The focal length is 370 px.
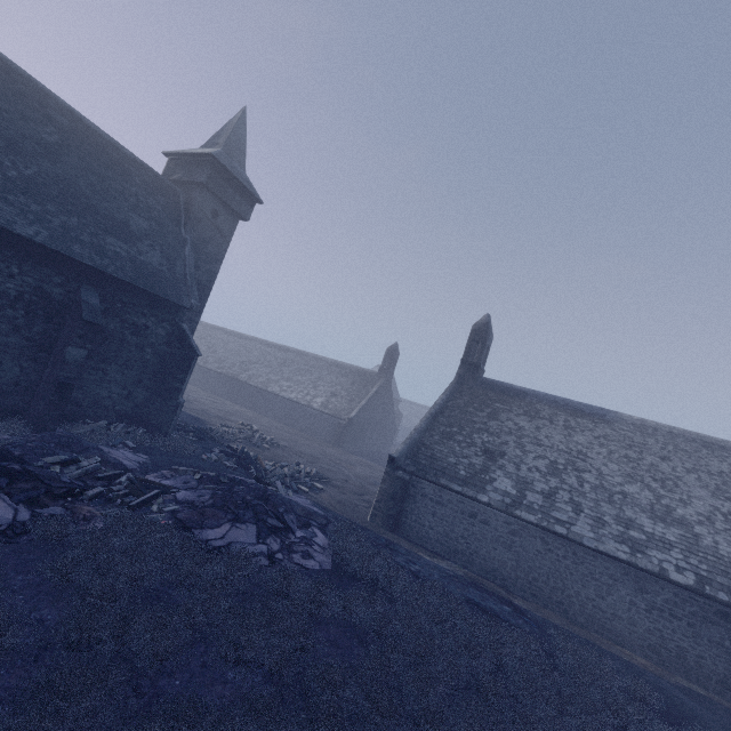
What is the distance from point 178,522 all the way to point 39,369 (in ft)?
30.7

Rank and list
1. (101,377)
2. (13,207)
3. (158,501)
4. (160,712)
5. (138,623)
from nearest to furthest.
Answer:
1. (160,712)
2. (138,623)
3. (158,501)
4. (13,207)
5. (101,377)

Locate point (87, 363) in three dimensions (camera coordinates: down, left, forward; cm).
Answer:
(-7, 1199, 1576)

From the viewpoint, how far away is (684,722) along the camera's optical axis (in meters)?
9.63

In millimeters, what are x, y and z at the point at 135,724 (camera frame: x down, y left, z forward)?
(5010, 3210, 5098)

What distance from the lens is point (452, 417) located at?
2017 cm

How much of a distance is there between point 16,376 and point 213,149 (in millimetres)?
15717

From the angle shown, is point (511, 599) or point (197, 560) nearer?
point (197, 560)

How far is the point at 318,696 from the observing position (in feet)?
20.1

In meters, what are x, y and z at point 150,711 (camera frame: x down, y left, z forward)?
(4.74, 2.95, 5.01)

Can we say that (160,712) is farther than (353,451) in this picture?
No

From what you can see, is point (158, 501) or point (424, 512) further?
point (424, 512)

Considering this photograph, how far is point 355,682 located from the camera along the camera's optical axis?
22.0ft

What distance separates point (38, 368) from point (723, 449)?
30444 millimetres

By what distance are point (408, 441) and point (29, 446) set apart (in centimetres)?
1448

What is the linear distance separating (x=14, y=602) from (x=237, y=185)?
71.5 feet

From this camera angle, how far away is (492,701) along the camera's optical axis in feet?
25.2

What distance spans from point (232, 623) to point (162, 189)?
21031 millimetres

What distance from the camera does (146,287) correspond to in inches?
657

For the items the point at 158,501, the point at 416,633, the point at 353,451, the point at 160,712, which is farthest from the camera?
the point at 353,451

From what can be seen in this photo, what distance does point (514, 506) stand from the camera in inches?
603

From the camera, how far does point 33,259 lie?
13422 mm

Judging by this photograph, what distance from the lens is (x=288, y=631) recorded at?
7.52 meters
